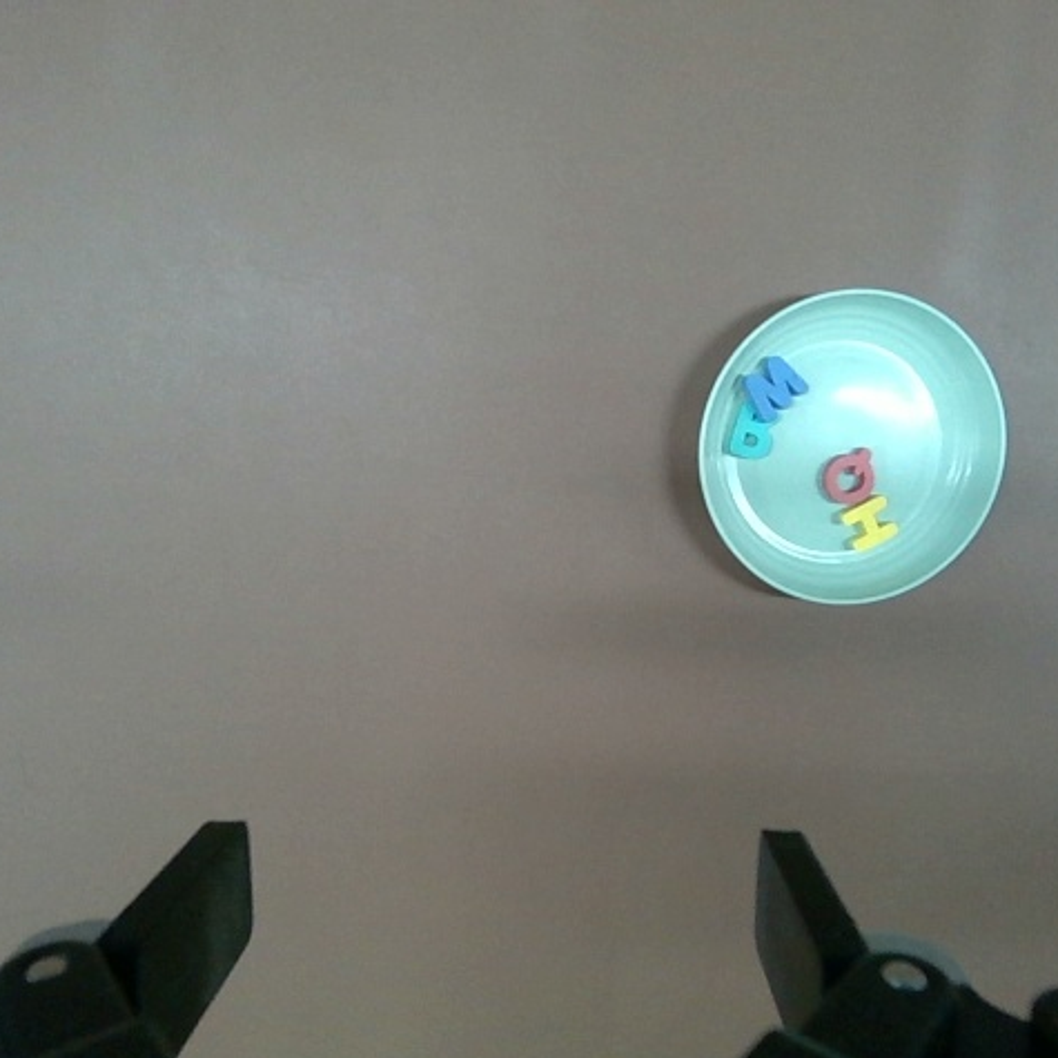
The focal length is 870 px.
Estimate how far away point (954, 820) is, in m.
0.621
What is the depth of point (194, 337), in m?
0.533
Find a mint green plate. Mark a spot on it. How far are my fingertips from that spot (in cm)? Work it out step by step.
Where the fingertips would meet: at (507, 870), depth ≈ 16.4 cm
Mint green plate: at (854, 368), depth ≈ 56.0 cm
Forward = object depth - fingertip depth = 56.0 - 16.4 = 39.6 cm
Right of the fingertips ≈ 20.0 cm
Down from the fingertips ≈ -17.6 cm
Total distance = √(forward² + right² + down²) = √(39.6² + 20.0² + (-17.6)²) = 47.7 cm
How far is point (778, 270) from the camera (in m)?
0.548
